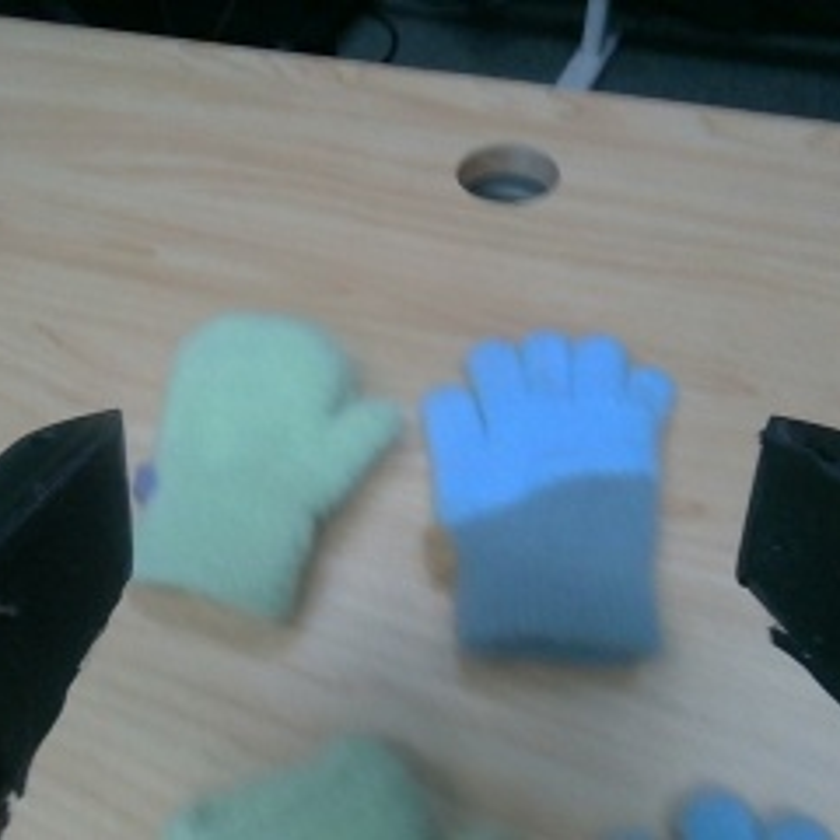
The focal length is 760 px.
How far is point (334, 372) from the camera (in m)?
0.267
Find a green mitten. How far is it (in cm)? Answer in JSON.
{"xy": [274, 439], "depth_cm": 25.7}
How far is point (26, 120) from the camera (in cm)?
43.9
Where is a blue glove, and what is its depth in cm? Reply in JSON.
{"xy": [544, 435], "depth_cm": 26.0}
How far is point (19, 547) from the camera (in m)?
0.068
